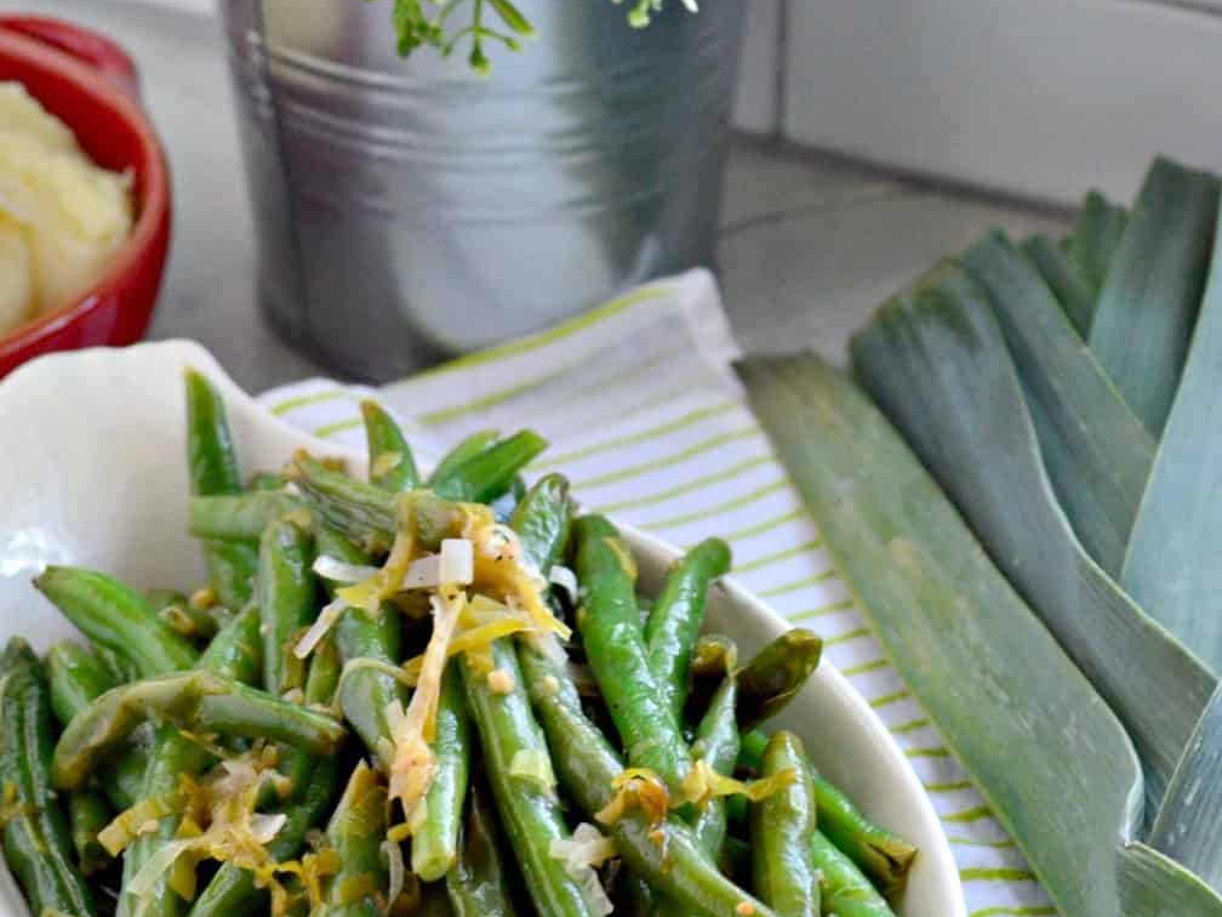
What distance is there between the silver metal bucket planter at 460,147 and the leek green leaf at 963,642? 17.8 cm
Estimate the camera's range to the silver metal bucket planter. 97.0 cm
Which is the far one, the green bean at 570,899 or the leek green leaf at 963,642? the leek green leaf
Work out which of the surface at 496,833 and the surface at 601,132 is closer to the camera. the surface at 496,833
does the surface at 552,867 exceed 40 cm in distance from the camera
Reply YES or NO. YES
How far from the surface at 496,833 is the green bean at 570,899? 2.8 cm
Can you estimate how far the surface at 606,625 is from the surface at 601,132? 18.2 cm
please estimate depth for the surface at 606,625 83.2 cm
